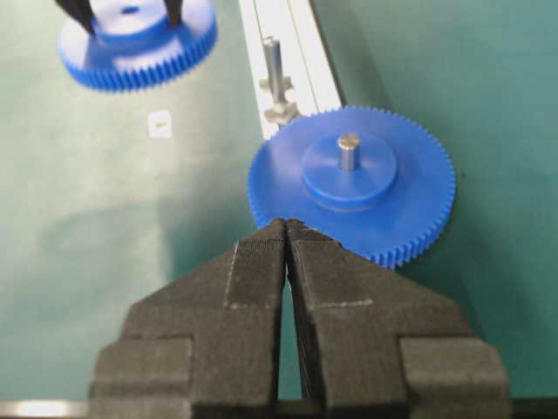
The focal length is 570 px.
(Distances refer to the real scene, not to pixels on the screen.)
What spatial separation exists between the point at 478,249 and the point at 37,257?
287 millimetres

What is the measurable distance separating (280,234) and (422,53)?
0.386 metres

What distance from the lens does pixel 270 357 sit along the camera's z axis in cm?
8.4

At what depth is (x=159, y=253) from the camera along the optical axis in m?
0.373

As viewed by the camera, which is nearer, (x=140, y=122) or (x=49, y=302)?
(x=49, y=302)

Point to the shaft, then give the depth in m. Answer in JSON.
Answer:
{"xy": [272, 65], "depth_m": 0.385}

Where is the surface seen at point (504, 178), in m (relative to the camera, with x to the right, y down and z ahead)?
(0.155, -0.027, 0.383)

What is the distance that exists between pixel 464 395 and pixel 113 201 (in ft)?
1.187

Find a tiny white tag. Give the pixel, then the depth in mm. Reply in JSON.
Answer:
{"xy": [159, 125], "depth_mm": 455}

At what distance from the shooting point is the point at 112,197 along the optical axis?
0.410 m

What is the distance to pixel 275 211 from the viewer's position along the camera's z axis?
320 mm

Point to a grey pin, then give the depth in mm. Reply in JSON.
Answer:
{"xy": [349, 148], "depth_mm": 305}

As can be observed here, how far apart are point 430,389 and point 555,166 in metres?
0.357

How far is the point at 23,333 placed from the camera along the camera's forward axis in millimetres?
346

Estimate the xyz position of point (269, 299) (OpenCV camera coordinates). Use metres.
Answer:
(-0.001, 0.015, 0.102)

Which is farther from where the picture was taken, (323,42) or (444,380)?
(323,42)

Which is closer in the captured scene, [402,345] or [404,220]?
[402,345]

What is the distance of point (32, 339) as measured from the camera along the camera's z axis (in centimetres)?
34.3

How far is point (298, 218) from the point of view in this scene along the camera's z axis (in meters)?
0.315

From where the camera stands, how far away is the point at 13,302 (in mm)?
361
